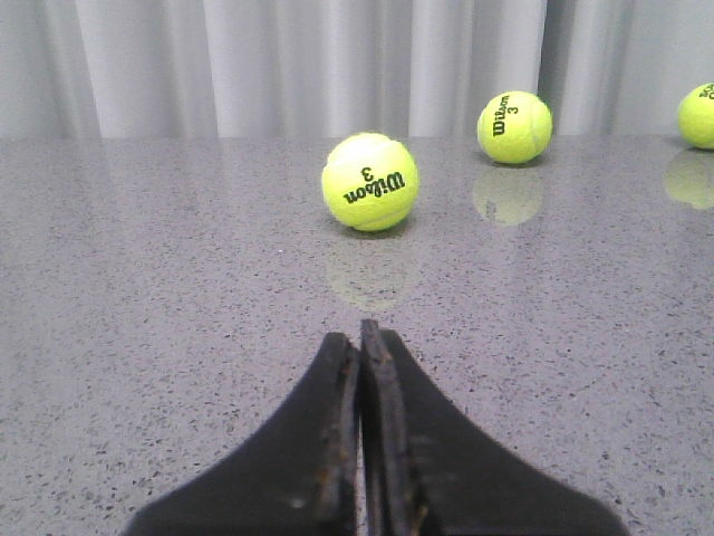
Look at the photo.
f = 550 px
(1) Looking at this photo, what's the depth of the surface at (18,469)? Report lengths in mm.
Solution: about 196 millimeters
(2) Looking at this photo, what's the depth of the surface at (463,128)? Report lengths in mm.
Solution: about 650 millimeters
(3) Looking at this photo, what's the depth of the surface at (343,379)? Report lengths in mm.
Solution: about 91 millimeters
(4) Looking at this photo, what's the depth of the surface at (629,395)? Report lengths in mm.
Solution: about 226 millimeters
(5) Looking at this photo, what's the depth of the surface at (389,241)? Report lengths in mm.
Solution: about 368 millimeters
(6) Looking at this photo, what's the depth of the surface at (538,260)? Report lengths in mm.
Solution: about 339 millimeters
